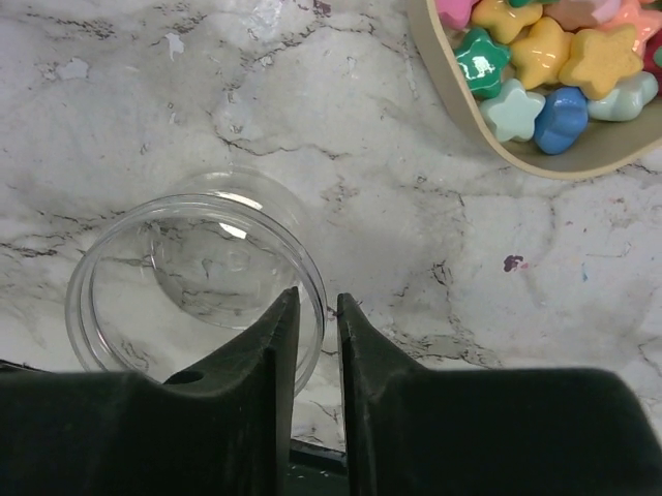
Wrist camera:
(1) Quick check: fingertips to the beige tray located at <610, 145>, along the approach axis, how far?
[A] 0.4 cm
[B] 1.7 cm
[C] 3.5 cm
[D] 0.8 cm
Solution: C
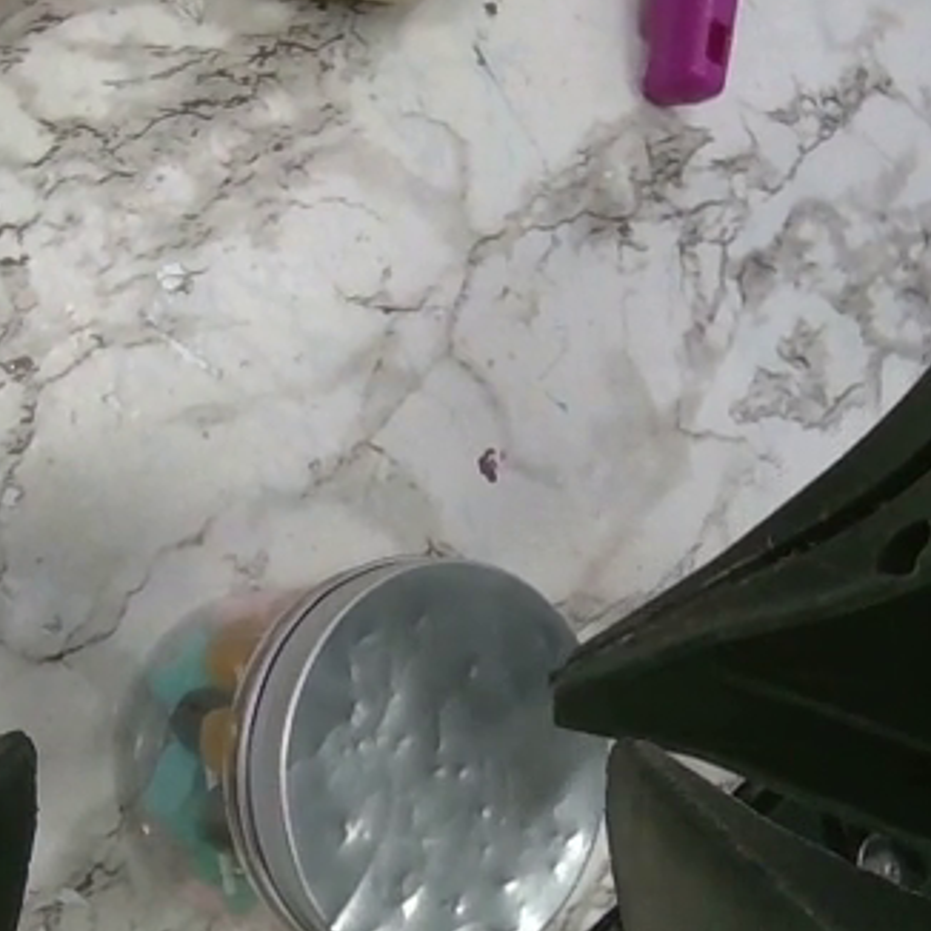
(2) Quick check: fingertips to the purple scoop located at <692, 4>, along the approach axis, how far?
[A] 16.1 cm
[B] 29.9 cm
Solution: B
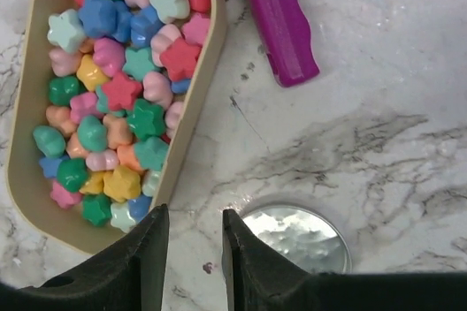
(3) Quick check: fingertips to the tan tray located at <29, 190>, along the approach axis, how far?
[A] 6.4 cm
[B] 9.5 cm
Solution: A
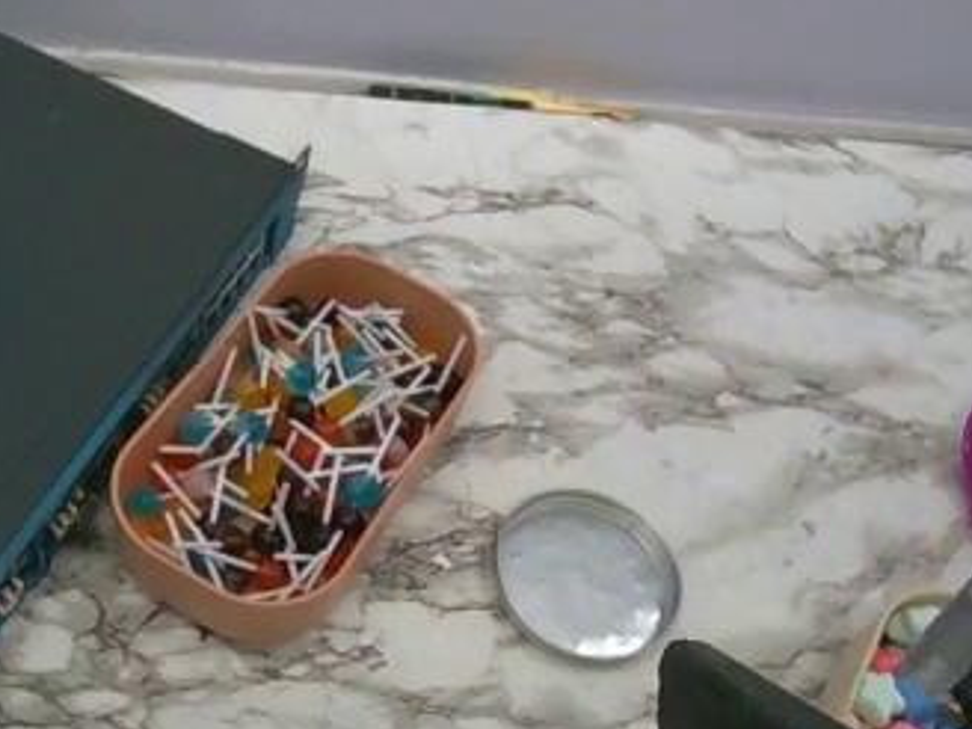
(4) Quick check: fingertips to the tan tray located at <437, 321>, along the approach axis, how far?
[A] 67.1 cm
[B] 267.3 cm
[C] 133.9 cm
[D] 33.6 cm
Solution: D
